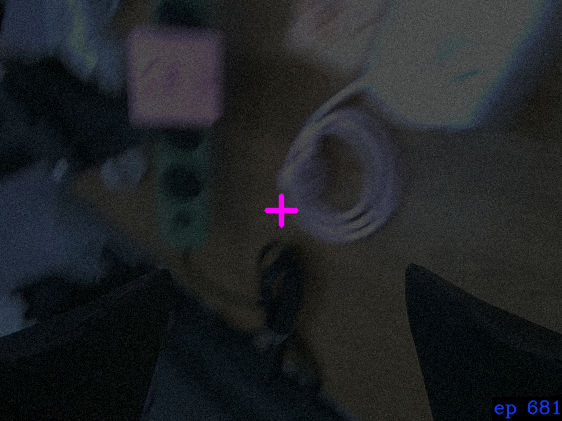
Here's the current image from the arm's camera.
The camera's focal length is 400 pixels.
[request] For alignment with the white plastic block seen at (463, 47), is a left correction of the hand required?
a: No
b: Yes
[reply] a
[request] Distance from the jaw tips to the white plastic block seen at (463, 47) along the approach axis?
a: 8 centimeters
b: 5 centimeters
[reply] a
